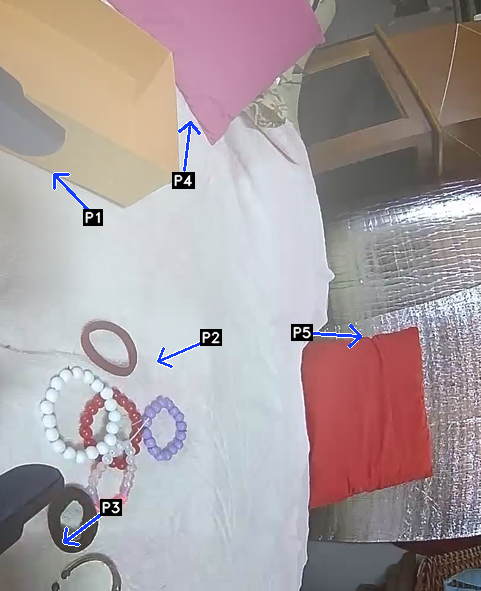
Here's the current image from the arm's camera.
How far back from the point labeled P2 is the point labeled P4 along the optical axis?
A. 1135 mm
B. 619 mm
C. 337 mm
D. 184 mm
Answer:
D
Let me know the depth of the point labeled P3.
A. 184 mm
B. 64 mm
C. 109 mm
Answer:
A
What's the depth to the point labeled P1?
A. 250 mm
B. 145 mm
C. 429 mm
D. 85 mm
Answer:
A
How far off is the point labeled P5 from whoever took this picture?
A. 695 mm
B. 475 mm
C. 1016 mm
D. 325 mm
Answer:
C
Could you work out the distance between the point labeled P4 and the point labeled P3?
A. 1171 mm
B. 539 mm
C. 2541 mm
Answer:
B
